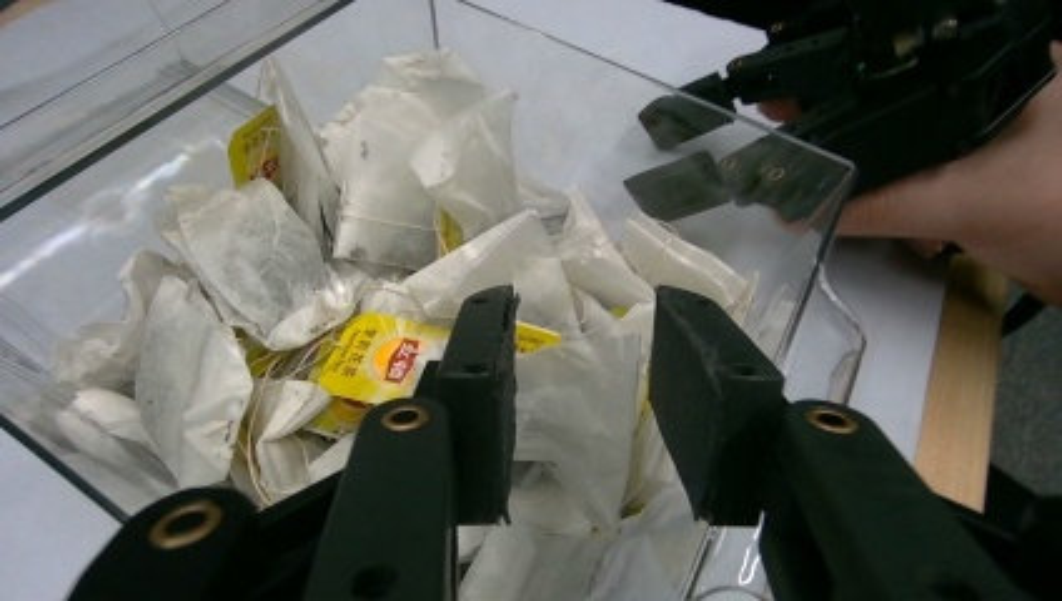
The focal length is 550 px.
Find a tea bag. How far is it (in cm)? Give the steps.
Pixel: (194, 376)
Opposite edges: (177, 478), (207, 303)
Size in pixels = √((207 - 177)² + (478 - 303)²) = 178 px
Actual size ≈ 4.4 cm
Depth = focal length × actual size / size in pixels = 550 × 4.4 / 178 = 13.6 cm
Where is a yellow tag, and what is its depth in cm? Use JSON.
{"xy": [256, 138], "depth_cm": 15.7}
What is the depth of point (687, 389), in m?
0.083
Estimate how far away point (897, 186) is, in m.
0.190
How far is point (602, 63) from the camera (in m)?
0.148
